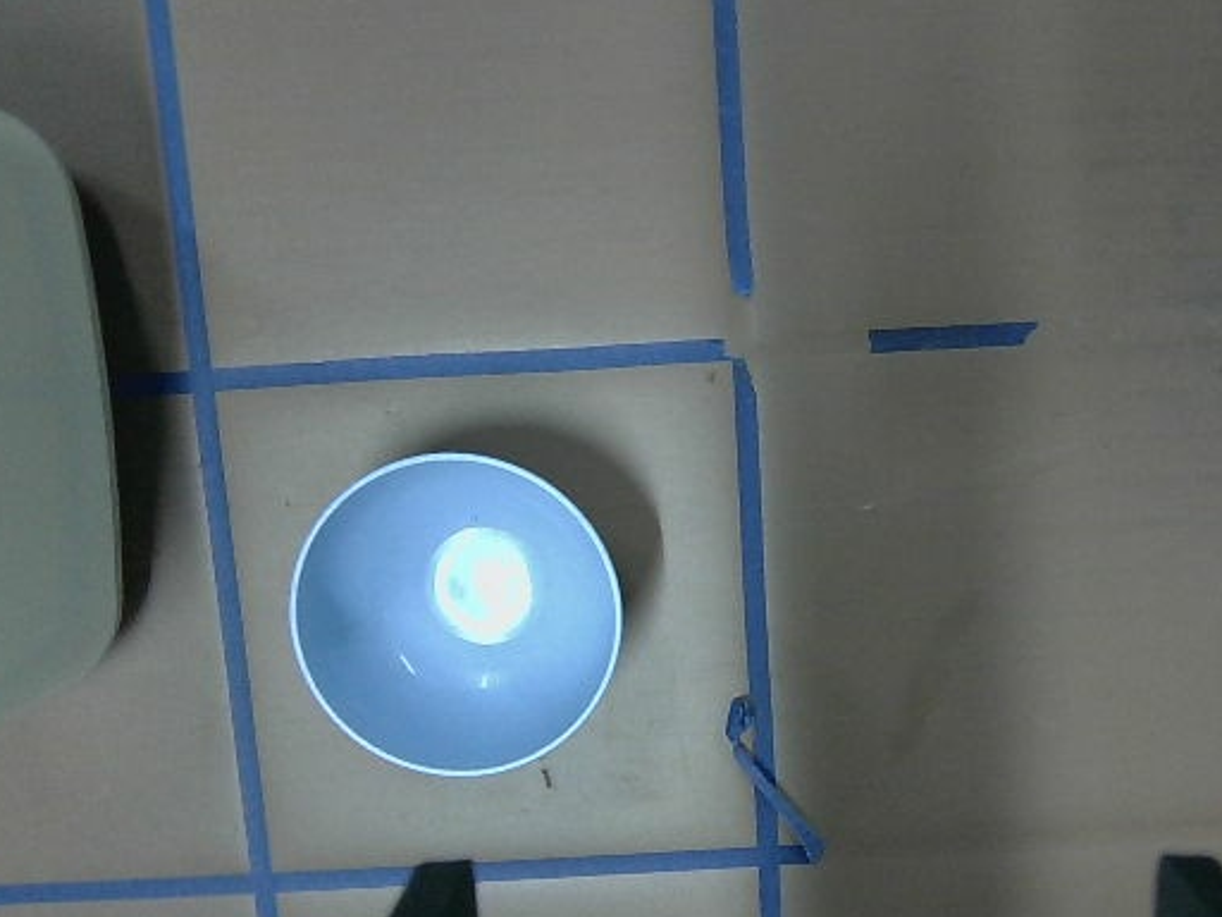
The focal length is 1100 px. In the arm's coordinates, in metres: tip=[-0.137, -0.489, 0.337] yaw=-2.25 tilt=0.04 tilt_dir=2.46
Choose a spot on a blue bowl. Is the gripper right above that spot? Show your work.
Blue bowl: pixel (457, 612)
Going straight down, the gripper lands at: (764, 491)
Gap right in the image ≈ -0.141 m
Gap up in the image ≈ -0.055 m
Image right, in the arm's axes = (cos(yaw), sin(yaw)) = (cos(-2.25), sin(-2.25)) = (-0.628, -0.778)
Image up, in the arm's axes = (-sin(yaw), cos(yaw)) = (0.778, -0.628)
Move = gap right × image right + gap up × image up = -0.141 × (-0.628, -0.778) + (-0.055) × (0.778, -0.628) = (0.046, 0.144) m
New position = tip + move = (-0.137, -0.489) + (0.046, 0.144) = (-0.091, -0.345) m
Distance to move = √(0.046² + 0.144²) = 0.151 m
Lined up (within 0.02 m)? 0.151 ≥ 0.02, so no
